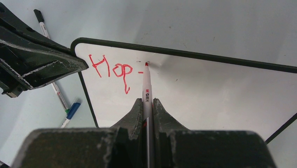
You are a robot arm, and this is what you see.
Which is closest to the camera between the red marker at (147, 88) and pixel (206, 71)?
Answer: The red marker at (147, 88), it seems.
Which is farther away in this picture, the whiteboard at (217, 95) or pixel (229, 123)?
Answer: The farther one is pixel (229, 123).
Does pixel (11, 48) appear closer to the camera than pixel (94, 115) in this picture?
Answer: yep
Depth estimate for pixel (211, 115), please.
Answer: 22.2 cm or so.
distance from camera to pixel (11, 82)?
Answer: 19.2 cm.
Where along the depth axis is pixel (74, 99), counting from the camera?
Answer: About 35.9 cm.
